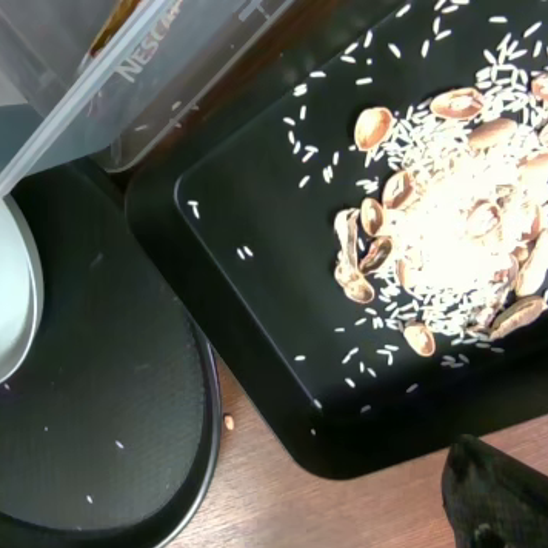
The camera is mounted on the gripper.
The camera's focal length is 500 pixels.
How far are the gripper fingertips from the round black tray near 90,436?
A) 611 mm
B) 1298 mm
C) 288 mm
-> C
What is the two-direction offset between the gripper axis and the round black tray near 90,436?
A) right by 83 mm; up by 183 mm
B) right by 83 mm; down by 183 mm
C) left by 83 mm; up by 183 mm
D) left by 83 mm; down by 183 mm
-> D
